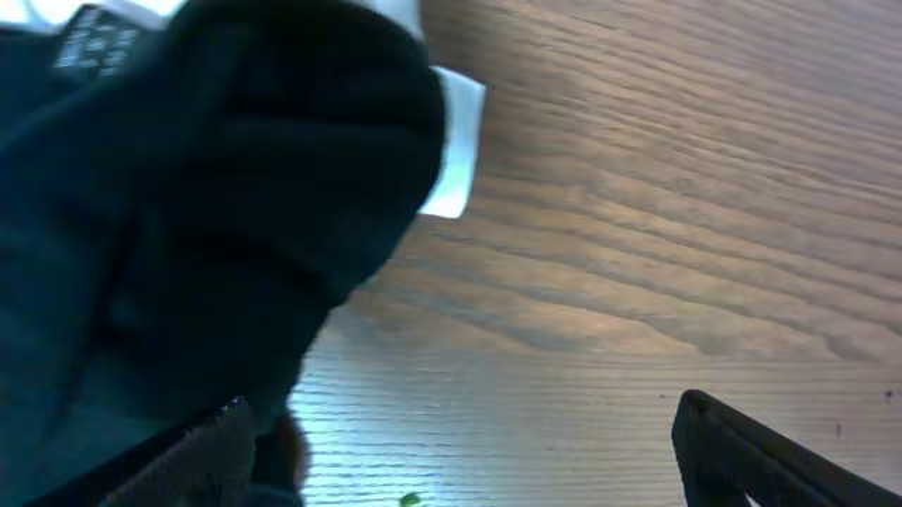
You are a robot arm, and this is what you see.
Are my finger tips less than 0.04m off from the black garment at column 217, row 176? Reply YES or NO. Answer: NO
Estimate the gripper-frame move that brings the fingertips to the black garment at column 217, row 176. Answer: 0.063m to the left, then 0.037m up, then 0.049m forward
